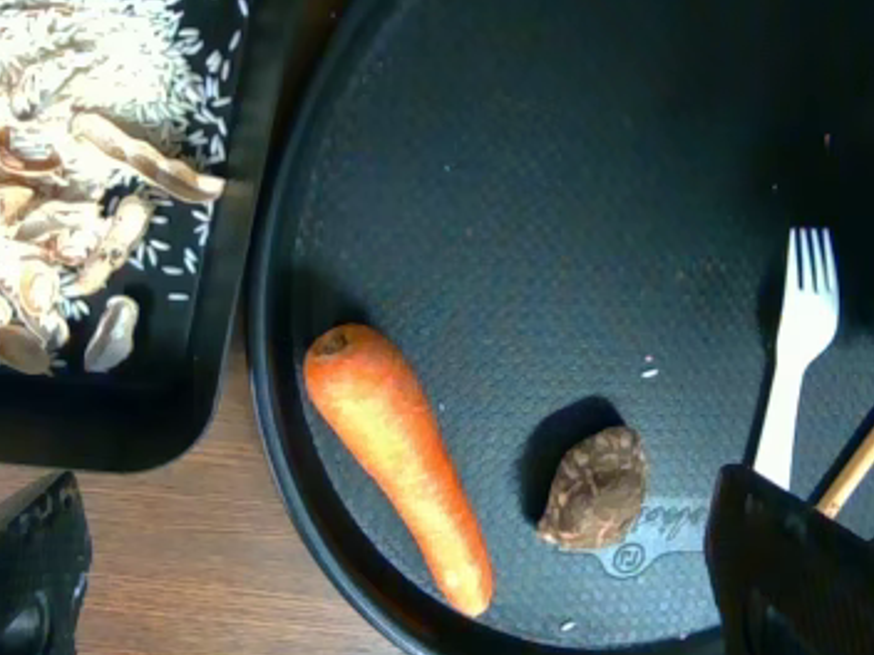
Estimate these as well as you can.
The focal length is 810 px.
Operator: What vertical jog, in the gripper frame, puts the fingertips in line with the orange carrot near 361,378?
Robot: 8.5 centimeters down
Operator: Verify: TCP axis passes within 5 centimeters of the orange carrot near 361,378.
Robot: No
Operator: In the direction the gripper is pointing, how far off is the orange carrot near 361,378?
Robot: 14.0 centimeters
